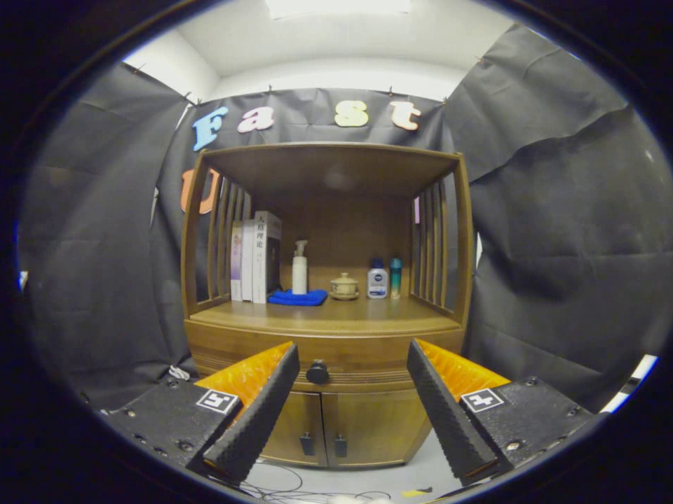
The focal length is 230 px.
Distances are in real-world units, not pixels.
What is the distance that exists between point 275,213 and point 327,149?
39.6cm

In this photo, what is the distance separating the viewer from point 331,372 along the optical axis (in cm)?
35.3

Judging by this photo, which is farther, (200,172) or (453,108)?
(453,108)

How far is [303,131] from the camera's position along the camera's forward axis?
920 mm

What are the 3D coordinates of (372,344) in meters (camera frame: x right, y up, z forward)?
(0.059, -0.183, 0.355)

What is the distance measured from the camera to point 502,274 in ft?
2.432

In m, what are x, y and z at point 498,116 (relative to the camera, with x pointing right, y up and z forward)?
(0.636, 0.646, 0.559)

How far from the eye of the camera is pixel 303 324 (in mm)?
415

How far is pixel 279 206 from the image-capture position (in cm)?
75.3

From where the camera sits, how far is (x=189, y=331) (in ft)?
1.166

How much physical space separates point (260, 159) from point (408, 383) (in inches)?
24.76

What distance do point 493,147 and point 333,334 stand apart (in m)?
0.981

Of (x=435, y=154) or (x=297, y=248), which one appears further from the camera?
(x=297, y=248)

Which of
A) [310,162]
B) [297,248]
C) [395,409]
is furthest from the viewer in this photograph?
[297,248]

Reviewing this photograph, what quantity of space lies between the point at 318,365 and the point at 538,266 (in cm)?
74.6

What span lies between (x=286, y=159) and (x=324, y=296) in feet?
1.418

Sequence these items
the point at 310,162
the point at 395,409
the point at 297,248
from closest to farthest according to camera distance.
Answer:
the point at 395,409 → the point at 310,162 → the point at 297,248

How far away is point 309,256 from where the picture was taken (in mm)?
741

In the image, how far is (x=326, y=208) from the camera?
751mm

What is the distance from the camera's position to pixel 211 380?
0.252ft

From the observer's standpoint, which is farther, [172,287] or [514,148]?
[172,287]

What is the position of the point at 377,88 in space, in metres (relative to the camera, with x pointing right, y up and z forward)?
(0.205, 1.086, 0.940)

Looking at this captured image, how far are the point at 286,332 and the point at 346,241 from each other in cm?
44.2
